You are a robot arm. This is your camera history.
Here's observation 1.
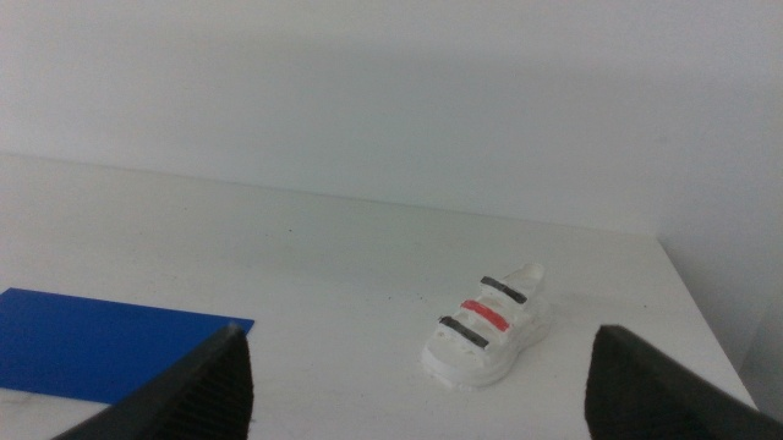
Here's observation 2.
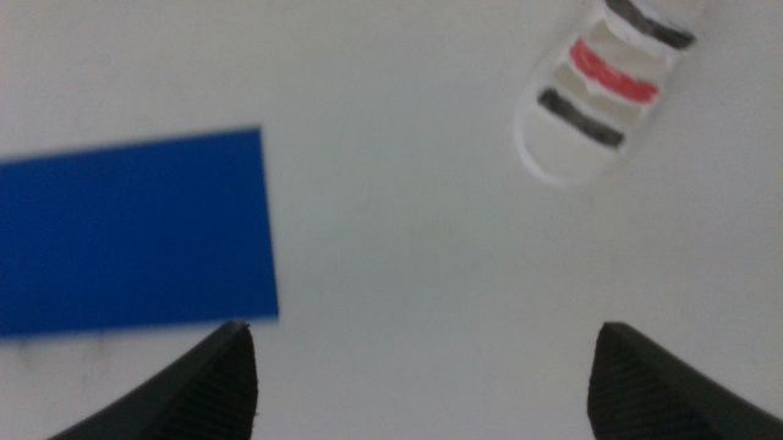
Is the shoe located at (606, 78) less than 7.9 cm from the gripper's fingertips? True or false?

False

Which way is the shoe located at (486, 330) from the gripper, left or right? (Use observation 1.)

I'm going with right.

